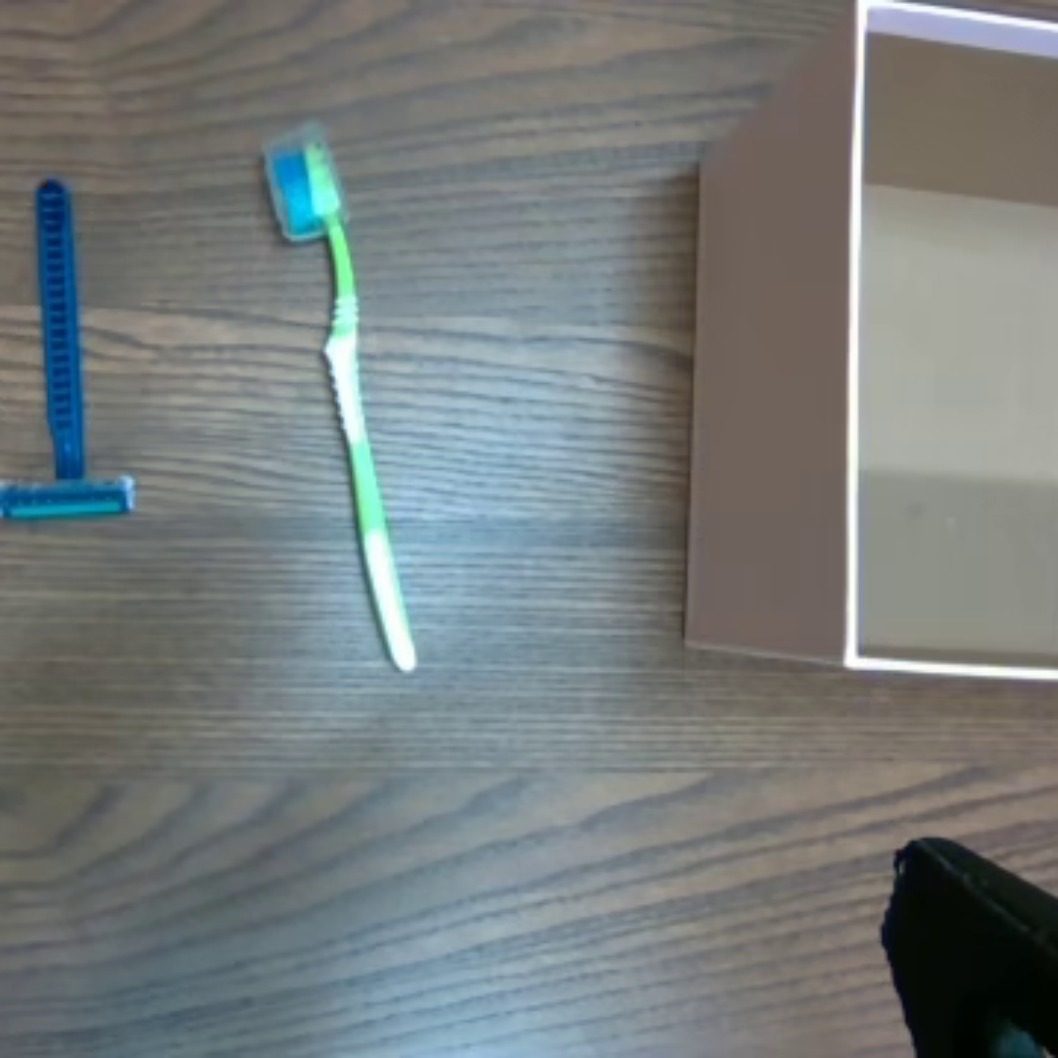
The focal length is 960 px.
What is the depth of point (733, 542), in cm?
31.3
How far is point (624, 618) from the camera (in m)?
0.346
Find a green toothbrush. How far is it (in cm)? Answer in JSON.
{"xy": [301, 177], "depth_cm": 32.6}
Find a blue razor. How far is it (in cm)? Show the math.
Pixel: (74, 498)
Edges: (63, 186), (63, 515)
Span in the image = 515 - 186 = 329 px
True span ≈ 11.1 cm
Depth = focal length · true span / span in the image = 960 · 11.1 / 329 = 32.4 cm
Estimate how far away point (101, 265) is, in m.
0.327
